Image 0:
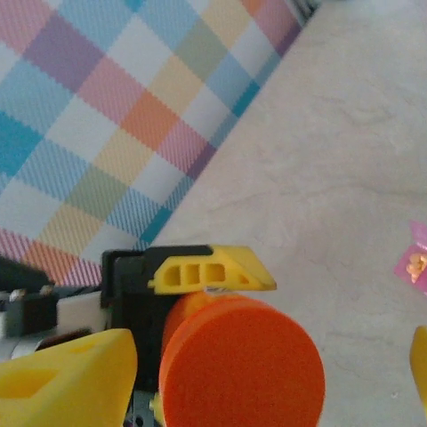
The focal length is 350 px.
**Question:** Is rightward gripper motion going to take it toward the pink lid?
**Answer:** Yep.

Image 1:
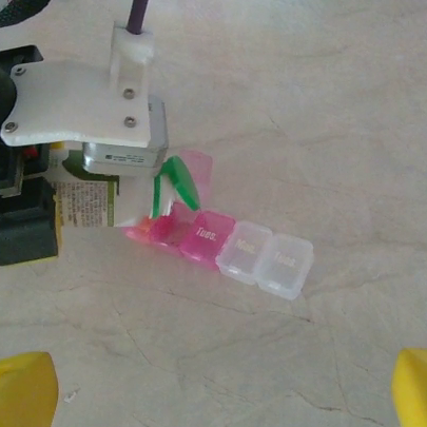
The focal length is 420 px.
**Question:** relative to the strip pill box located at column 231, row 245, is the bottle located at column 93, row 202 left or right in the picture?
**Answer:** Left.

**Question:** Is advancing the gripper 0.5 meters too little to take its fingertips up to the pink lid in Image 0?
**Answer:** Nope.

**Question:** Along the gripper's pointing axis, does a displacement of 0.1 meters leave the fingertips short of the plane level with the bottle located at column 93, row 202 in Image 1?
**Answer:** Yep.

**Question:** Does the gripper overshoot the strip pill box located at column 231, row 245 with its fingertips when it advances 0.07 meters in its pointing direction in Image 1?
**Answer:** Nope.

